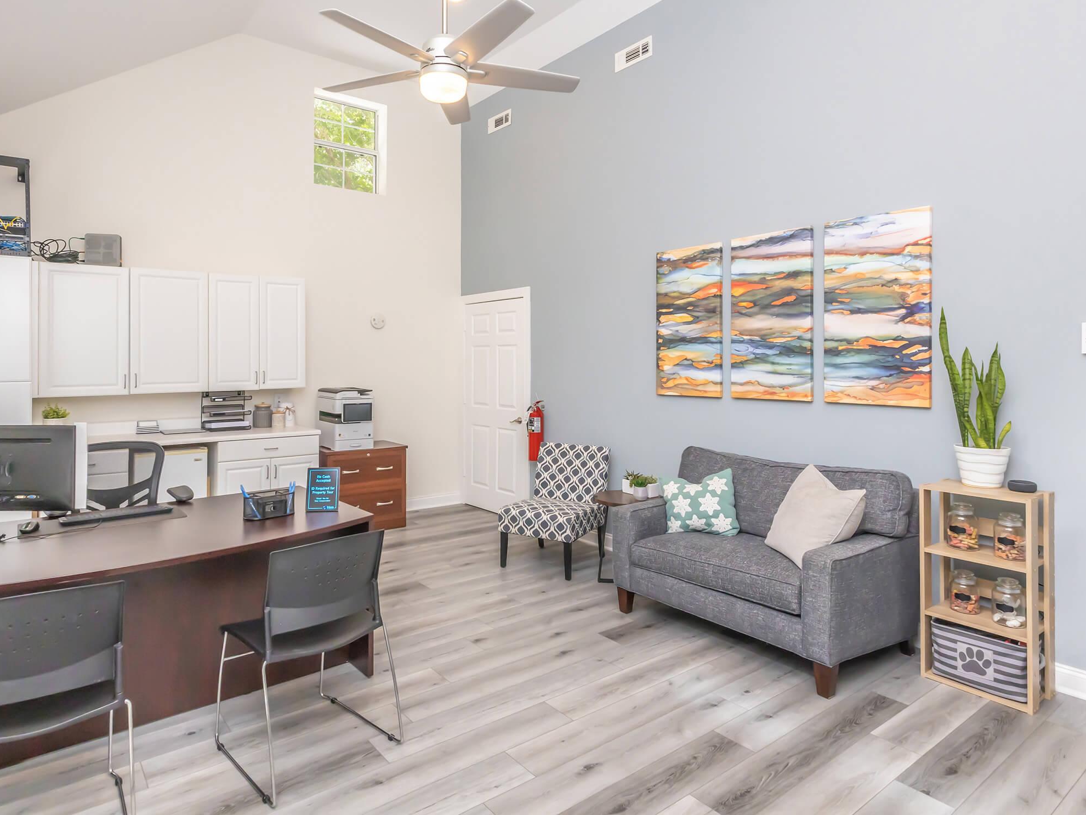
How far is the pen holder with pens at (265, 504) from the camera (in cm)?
297.7
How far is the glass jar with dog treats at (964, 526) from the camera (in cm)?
305.9
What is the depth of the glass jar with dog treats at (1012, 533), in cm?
288.9
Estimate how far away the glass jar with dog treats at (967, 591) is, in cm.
306.6
